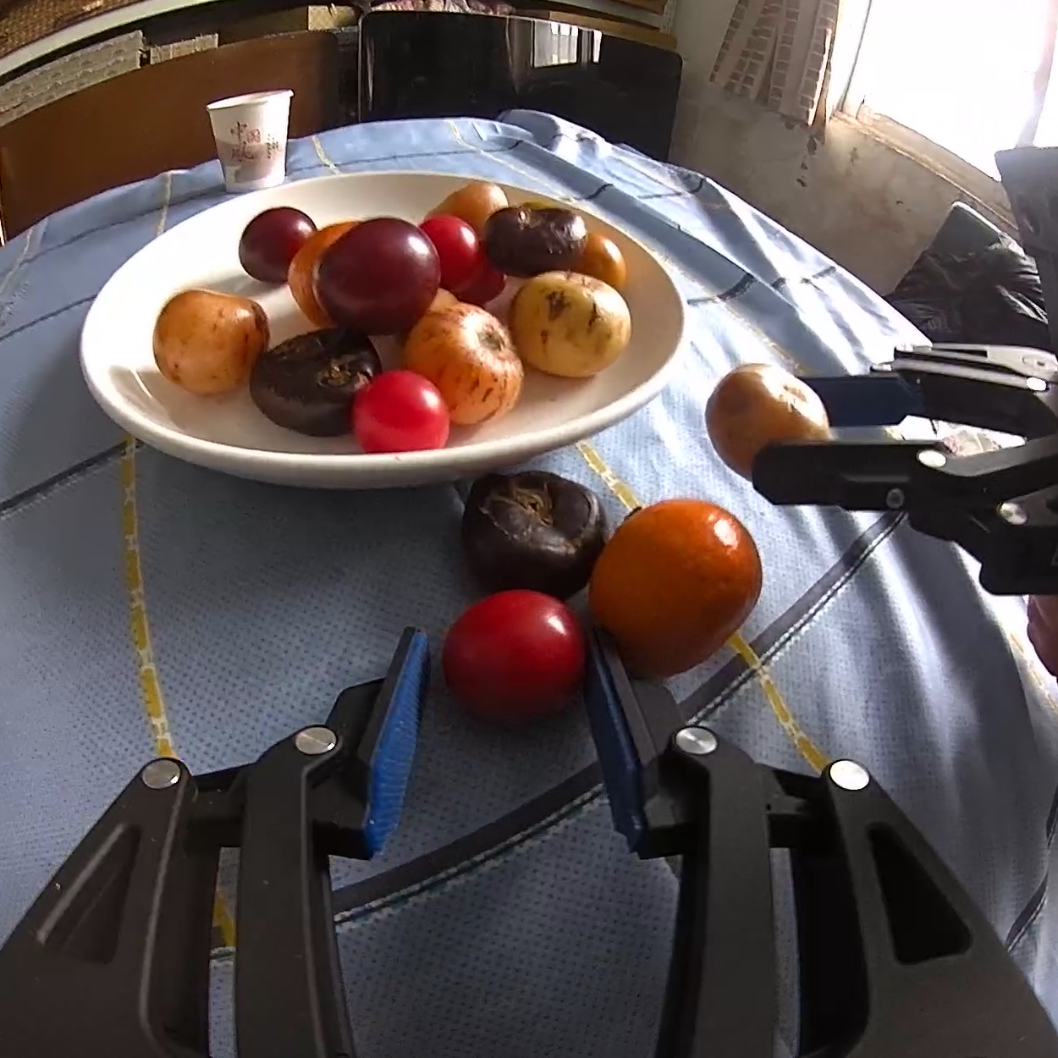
the red tomato at <517, 647> width, estimated (mm): 31
the orange at <677, 578> or the dark purple fruit at <376, 280> farther away: dark purple fruit
camera range to the red tomato at <517, 647> (mm): 106
